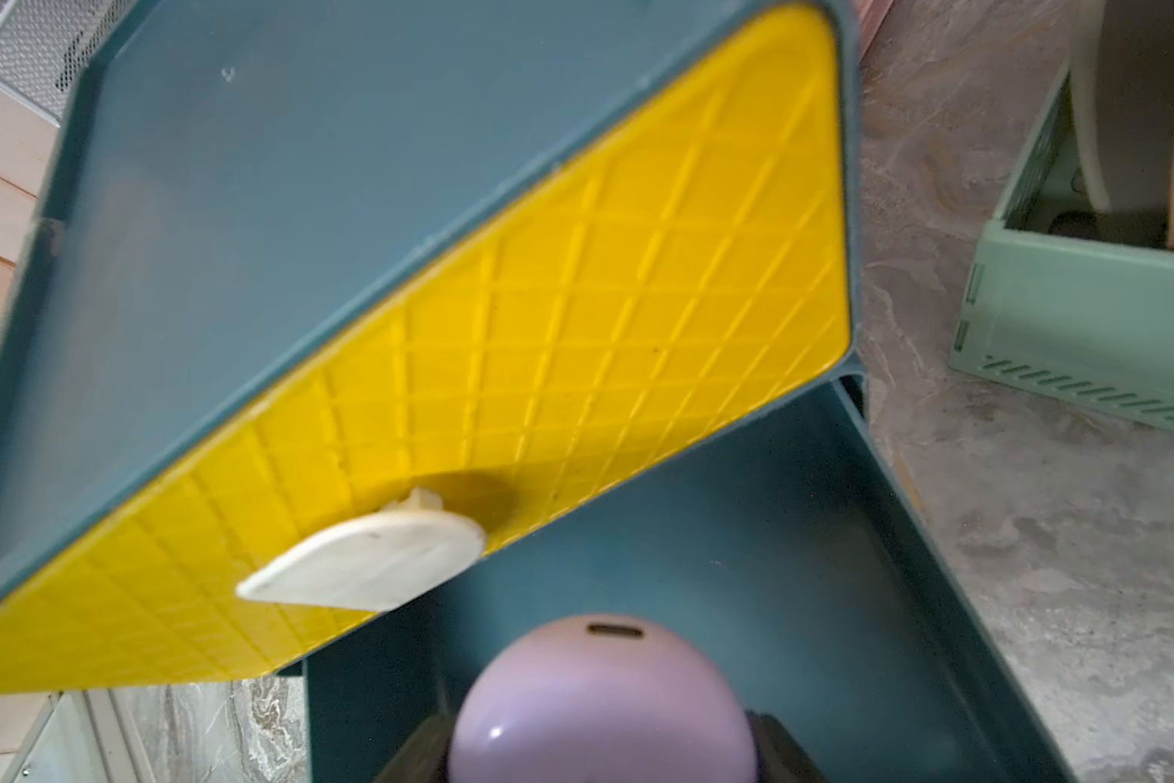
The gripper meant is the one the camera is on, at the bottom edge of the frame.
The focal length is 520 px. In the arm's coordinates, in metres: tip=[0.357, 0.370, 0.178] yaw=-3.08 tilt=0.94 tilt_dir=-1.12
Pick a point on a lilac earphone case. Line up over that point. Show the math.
Lilac earphone case: pixel (596, 759)
Going straight down, the gripper lands at: (607, 741)
Offset right in the picture ≈ 0.010 m (measured parallel to the ground, though from here the point appears left of the landing spot)
Offset up in the picture ≈ 0.000 m
Picture right, in the arm's axes = (cos(yaw), sin(yaw)) = (cos(-3.08), sin(-3.08)) = (-0.998, -0.062)
Picture up, in the arm's axes = (-sin(yaw), cos(yaw)) = (0.062, -0.998)
Move = offset right × picture right + offset up × picture up = 0.010 × (-0.998, -0.062) + 0.000 × (0.062, -0.998) = (-0.010, -0.001) m
Target = tip + move = (0.357, 0.370) + (-0.010, -0.001) = (0.347, 0.369) m
Length of the move = √((-0.010)² + (-0.001)²) = 0.010 m
Lined up already (within 0.02 m)? 0.010 < 0.02, so yes
